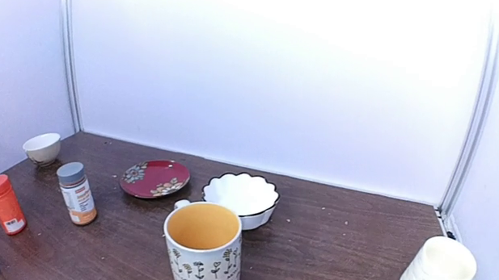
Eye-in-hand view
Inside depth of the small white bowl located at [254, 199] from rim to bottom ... 3.4 centimeters
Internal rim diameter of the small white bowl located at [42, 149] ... 10.6 centimeters
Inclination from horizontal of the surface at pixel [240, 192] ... 36 degrees
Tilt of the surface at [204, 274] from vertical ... 1 degree
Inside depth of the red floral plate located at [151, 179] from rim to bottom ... 1.2 centimeters
